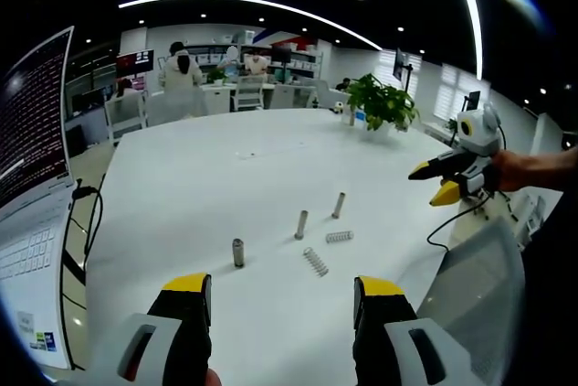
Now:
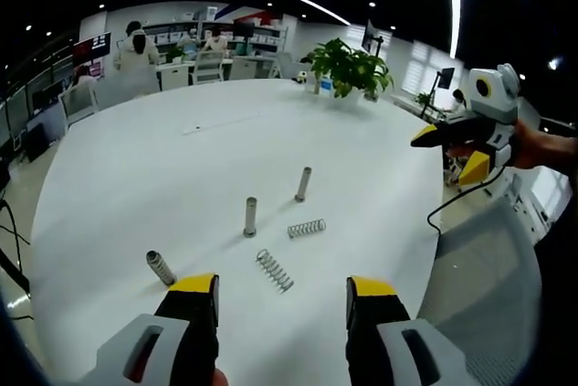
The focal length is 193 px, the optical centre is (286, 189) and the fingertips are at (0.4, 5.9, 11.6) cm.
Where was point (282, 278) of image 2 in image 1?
[320, 267]
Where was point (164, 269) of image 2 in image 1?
[240, 253]
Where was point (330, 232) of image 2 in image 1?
[356, 241]
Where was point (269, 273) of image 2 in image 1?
[312, 264]
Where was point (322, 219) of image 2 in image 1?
[351, 231]
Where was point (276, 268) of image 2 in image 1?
[316, 260]
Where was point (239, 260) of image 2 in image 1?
[290, 254]
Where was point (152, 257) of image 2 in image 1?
[238, 242]
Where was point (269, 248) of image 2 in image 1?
[313, 246]
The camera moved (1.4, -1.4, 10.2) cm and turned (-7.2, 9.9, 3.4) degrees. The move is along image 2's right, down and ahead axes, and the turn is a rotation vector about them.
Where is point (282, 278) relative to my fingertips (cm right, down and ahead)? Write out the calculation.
Match in image 1: (320, 267)
Lens distortion: small
Corrected for the turn = (320, 267) rotated by (7.2, -9.9, -3.4) degrees = (289, 238)
Disparity in y = 238 - 278 = -40 px
Pixels from centre = 238 - 189 = 49 px
Depth = (focal length × move down - pixels from centre × move ahead) / disparity = (193 × (-1.4) - 49 × 10.2) / (-40) = (-270.2 - 499.8) / (-40) = -770 / (-40) = 19.2 cm
Right of the camera ≈ -0.5 cm
Down from the camera ≈ 9.4 cm
Offset = (right, down, depth) - fingertips = (-0.5, 9.4, 19.2) - (0.4, 5.9, 11.6) = (-0.9, 3.5, 7.6) cm
Is that point where the fingertips would close? no
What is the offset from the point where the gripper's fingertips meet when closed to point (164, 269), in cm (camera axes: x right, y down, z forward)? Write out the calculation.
Match in image 1: (240, 253)
Lens distortion: too large to triangulate
Estimated depth ≈ 14.6 cm
Right of the camera ≈ -11.6 cm
Down from the camera ≈ 7.6 cm
Offset = (right, down, depth) - fingertips = (-11.6, 7.6, 14.6) - (0.4, 5.9, 11.6) = (-12.0, 1.7, 3.0) cm
Is that point where the fingertips would close? no
